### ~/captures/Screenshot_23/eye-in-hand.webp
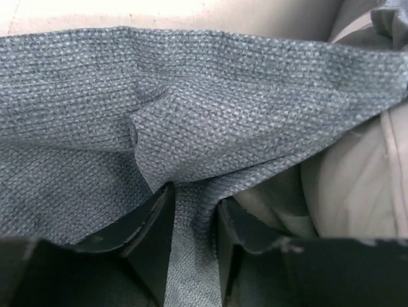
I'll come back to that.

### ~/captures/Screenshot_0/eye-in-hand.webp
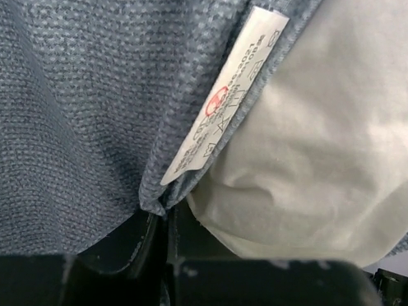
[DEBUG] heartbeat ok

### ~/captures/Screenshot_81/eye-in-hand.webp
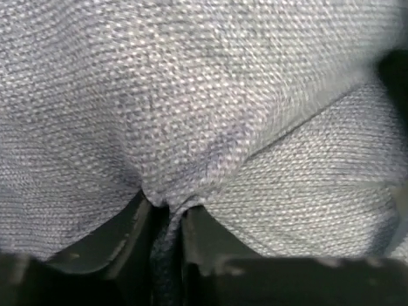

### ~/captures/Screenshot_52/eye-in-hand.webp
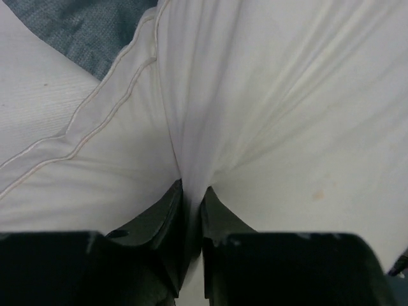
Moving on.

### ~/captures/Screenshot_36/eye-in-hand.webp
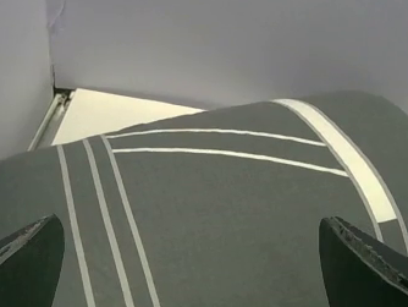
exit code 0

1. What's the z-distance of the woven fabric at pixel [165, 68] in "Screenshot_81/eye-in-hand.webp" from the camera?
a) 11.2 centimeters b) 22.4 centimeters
a
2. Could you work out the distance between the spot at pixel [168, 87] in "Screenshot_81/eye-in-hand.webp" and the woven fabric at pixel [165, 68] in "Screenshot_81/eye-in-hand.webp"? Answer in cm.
0.6 centimeters.
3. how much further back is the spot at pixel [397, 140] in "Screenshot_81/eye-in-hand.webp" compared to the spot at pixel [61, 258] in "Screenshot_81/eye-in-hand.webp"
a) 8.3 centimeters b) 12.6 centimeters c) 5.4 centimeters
a
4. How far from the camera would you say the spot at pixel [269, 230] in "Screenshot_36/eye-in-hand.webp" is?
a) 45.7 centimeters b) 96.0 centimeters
a
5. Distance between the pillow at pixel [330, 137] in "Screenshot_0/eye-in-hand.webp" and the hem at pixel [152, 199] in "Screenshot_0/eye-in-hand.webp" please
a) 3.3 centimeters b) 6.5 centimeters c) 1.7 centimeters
b
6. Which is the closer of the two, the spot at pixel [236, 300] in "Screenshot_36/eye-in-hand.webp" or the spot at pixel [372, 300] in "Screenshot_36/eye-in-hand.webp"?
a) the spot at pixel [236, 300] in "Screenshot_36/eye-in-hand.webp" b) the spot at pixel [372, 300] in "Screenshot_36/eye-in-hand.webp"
b
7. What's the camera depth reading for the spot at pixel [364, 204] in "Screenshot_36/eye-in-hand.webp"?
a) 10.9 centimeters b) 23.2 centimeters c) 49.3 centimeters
c
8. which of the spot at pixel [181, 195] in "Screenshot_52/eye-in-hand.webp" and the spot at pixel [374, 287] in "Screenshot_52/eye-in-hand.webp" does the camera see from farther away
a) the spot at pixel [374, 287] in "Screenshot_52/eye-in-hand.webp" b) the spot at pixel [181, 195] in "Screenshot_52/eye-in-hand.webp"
b
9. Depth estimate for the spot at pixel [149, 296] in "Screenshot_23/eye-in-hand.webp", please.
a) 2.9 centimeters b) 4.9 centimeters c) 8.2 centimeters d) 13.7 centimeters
c
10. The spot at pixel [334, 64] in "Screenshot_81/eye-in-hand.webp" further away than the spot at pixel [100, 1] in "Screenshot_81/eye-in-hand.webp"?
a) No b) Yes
b
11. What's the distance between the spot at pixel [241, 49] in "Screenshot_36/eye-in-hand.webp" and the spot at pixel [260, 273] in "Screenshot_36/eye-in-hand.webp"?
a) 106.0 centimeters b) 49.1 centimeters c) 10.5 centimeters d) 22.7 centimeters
b
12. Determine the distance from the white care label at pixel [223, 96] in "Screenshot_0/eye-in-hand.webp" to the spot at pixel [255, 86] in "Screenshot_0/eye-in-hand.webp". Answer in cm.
1.4 centimeters.
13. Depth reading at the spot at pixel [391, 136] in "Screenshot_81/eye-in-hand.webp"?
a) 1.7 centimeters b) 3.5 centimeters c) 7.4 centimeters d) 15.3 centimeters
d
